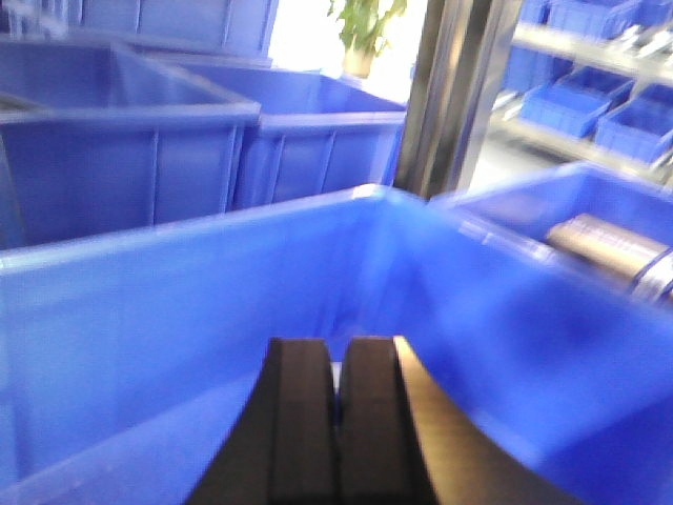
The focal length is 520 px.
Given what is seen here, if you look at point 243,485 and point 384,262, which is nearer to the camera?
point 243,485

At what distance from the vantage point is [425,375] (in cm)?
9.8

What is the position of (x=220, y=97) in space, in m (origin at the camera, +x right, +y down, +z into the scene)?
(-0.149, -0.173, 0.661)

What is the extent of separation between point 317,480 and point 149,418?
0.344m

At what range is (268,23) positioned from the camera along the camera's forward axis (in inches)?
48.26

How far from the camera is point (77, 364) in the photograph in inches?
12.40

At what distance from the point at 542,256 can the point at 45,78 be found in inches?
29.38

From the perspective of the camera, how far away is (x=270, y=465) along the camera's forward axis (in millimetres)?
75

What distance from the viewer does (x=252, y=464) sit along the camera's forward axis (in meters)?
0.075

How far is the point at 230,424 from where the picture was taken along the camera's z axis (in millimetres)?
407

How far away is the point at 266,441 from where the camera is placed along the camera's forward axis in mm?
80

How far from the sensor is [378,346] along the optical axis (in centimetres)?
11.1

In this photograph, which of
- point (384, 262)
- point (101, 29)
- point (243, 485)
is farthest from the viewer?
point (101, 29)

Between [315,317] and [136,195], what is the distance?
9.60 inches

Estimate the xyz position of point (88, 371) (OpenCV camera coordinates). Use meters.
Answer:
(-0.153, 0.084, 0.323)

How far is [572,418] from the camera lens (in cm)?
40.2

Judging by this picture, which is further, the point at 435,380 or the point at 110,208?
the point at 110,208

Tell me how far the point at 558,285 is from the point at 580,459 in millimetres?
132

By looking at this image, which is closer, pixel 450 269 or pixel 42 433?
pixel 42 433

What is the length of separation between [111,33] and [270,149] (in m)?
0.577

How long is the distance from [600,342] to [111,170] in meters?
0.469

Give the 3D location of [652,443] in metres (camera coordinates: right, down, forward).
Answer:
(0.213, 0.142, 0.360)

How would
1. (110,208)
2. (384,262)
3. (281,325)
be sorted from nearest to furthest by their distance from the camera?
1. (281,325)
2. (384,262)
3. (110,208)
